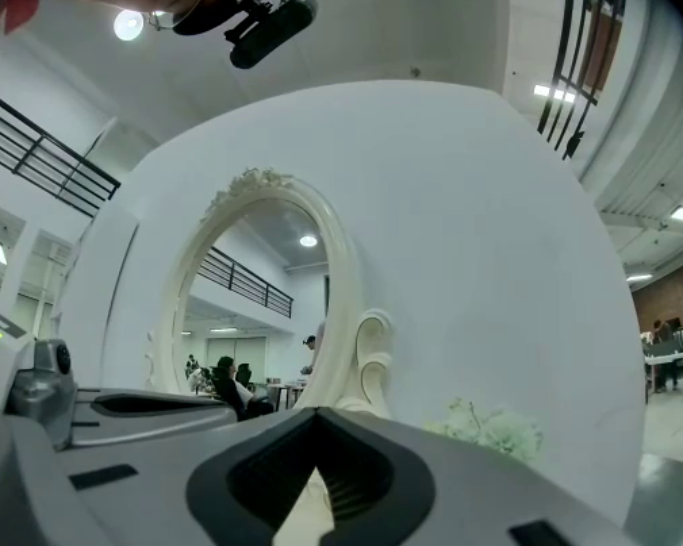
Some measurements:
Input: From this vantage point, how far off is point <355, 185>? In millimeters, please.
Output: Its depth is about 486 mm.
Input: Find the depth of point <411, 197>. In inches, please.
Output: 17.2 in.
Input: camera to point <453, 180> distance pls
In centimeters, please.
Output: Depth: 43.7 cm.
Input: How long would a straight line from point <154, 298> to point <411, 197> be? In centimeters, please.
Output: 86.6 cm
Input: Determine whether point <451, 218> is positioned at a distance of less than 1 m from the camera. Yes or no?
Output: Yes.
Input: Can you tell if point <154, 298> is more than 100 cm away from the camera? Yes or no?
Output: No.
